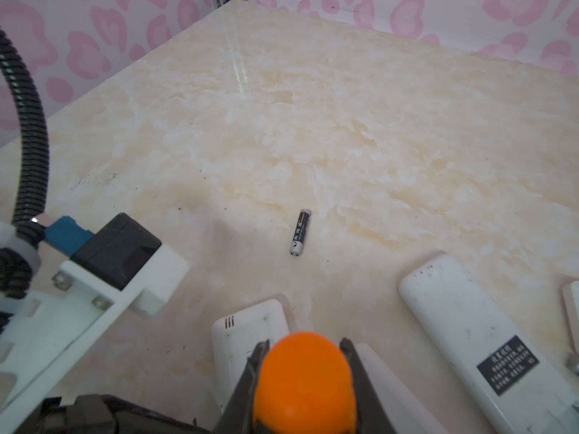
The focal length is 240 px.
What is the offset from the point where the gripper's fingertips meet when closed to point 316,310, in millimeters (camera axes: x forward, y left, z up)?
(97, -18, -19)

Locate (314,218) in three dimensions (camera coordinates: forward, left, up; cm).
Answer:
(23.4, -2.5, -0.1)

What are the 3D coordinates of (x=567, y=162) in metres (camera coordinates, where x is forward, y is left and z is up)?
(0.243, -0.296, 0.055)

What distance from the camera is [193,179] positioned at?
270mm

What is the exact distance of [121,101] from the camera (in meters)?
0.354

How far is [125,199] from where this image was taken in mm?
263

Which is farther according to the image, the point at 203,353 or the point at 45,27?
the point at 45,27

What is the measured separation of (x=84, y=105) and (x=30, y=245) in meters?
0.339

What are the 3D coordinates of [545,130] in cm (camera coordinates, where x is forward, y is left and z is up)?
(26.7, -29.7, 9.4)

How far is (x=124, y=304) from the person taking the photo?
0.115 meters

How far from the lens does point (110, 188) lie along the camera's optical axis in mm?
273

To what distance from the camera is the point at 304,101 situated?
0.325 metres

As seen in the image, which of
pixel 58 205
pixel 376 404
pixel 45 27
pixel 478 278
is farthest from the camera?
pixel 45 27

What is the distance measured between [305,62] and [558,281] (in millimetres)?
382

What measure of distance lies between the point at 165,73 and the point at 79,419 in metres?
0.414

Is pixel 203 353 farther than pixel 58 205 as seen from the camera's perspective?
No

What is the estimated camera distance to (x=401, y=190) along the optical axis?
24.2 cm

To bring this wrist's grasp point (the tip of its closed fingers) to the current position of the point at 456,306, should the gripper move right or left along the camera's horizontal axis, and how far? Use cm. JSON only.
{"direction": "right", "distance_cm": 11.6}

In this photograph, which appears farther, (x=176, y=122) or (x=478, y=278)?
(x=176, y=122)

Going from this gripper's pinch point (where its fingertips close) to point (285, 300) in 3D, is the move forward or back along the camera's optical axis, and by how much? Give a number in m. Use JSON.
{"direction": "forward", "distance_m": 0.103}

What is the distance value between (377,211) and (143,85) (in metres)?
0.374

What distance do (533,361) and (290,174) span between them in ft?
0.765

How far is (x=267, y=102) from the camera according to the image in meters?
0.329

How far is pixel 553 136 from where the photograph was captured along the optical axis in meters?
0.262

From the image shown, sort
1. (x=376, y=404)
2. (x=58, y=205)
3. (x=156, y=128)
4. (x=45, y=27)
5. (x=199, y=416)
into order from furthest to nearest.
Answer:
(x=45, y=27), (x=156, y=128), (x=58, y=205), (x=199, y=416), (x=376, y=404)

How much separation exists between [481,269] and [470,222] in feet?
0.140

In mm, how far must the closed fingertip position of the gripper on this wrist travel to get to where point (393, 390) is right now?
95
